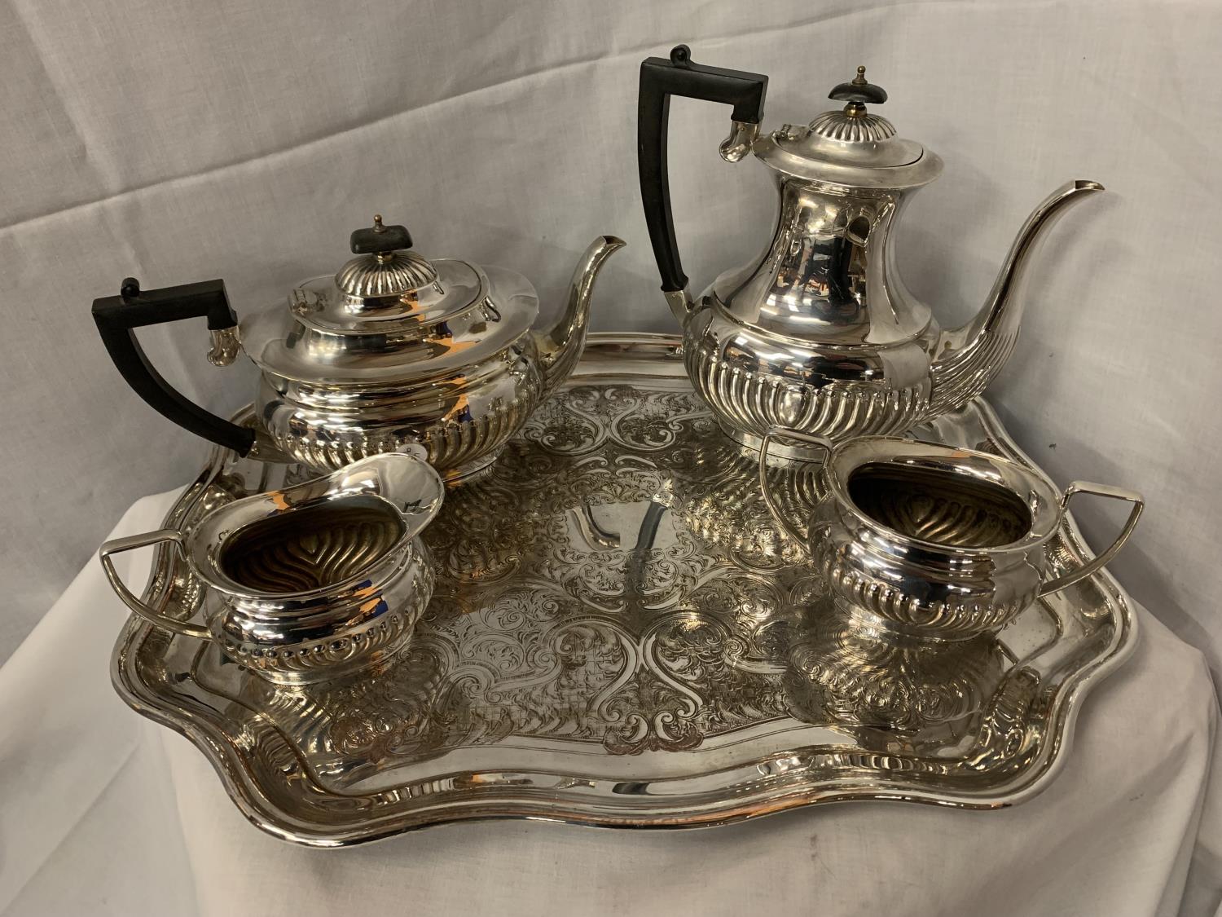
(1) Depth estimate for the silver plated tray, please. No need to be exact.
Solution: Approximately 543 mm.
(2) Is the surface at (362, 494) farther from the camera than the surface at (63, 406), or is it the other way around?
Solution: The surface at (63, 406).
(3) Is the surface at (1141, 425) nearer the camera than the surface at (775, 650) is?
Solution: Nope.
(4) Camera distance of the coffee pot lid at (850, 144)? No need to be exact.
Solution: Approximately 579 mm.
